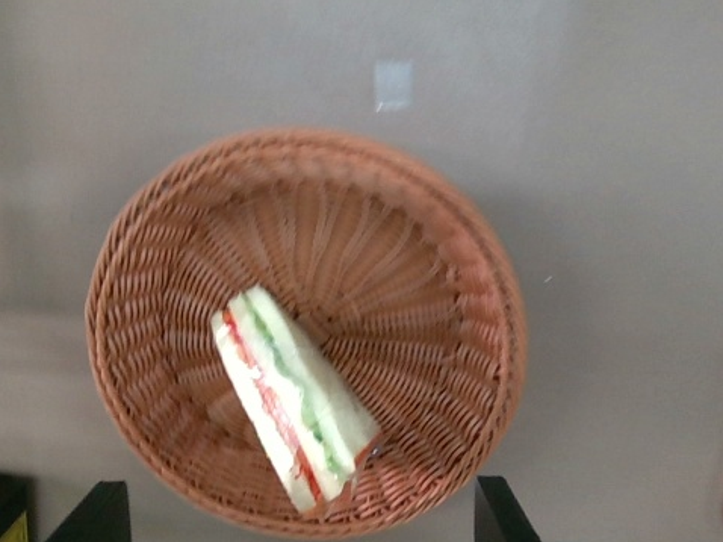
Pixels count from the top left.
Measure how far the spot at pixel 605,270 and the sandwich at 291,409 are from each other. Round it.
10 inches.
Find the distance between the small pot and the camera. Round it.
This photo doesn't show any small pot.
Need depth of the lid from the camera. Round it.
No lid in view, so I can't say.
How far does the spot at pixel 174,133 lie from the point of view of this shot? Round it.
16 inches.
